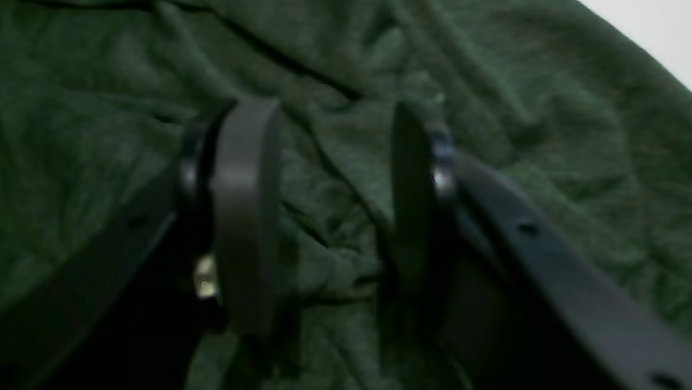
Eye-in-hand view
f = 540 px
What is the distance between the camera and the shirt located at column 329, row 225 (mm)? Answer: Depth: 172 millimeters.
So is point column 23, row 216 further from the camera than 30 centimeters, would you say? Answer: no
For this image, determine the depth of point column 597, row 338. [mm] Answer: Close to 60 millimeters.
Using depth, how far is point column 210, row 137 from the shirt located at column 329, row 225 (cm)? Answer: Around 8.4 centimeters.
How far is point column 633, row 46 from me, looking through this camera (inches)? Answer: Point column 633, row 46 sits about 7.2 inches away.
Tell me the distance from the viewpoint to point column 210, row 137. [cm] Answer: Close to 9.2 centimeters.
